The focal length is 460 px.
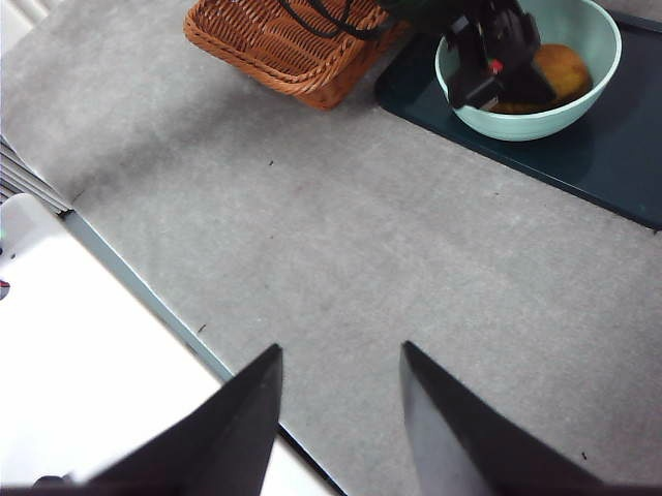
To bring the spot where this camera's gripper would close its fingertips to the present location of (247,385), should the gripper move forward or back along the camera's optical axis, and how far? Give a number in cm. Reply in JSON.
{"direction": "back", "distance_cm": 2.7}

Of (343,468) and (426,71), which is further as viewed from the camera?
(426,71)

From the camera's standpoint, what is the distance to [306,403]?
12.66 inches

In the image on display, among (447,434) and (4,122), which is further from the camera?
(4,122)

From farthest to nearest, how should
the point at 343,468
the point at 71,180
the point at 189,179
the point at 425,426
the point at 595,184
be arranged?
the point at 71,180, the point at 189,179, the point at 595,184, the point at 343,468, the point at 425,426

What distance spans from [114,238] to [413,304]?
11.41 inches

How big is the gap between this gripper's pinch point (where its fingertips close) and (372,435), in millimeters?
201

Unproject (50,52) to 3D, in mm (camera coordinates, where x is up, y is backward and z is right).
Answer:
(258, -618, -382)

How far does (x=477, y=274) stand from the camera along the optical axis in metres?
0.326

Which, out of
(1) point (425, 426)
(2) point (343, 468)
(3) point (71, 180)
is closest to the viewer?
(1) point (425, 426)

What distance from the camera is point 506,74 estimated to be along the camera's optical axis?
295 mm

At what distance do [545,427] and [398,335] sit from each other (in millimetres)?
103

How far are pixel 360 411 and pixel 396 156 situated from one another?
0.204 m

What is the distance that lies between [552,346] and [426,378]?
22.8 cm

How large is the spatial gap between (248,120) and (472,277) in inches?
10.47

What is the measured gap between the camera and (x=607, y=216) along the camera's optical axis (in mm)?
318

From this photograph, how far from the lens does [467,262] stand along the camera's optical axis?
0.332 meters

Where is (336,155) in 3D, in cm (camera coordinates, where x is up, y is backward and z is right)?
(8.0, -40.7, -0.2)

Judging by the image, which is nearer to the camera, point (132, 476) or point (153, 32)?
point (132, 476)

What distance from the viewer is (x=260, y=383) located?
0.098m

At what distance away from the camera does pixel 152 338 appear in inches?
14.96

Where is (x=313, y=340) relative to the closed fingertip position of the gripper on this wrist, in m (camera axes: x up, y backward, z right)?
(-0.039, -0.217, -0.019)

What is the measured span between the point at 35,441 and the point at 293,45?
419 mm

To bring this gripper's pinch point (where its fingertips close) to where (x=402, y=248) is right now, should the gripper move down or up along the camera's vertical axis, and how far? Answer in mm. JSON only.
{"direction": "up", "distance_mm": 28}

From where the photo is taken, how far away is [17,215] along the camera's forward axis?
1.607 ft

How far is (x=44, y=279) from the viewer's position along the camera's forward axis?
440 millimetres

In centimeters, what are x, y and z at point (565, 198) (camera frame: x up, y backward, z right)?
(3.4, -33.2, 16.0)
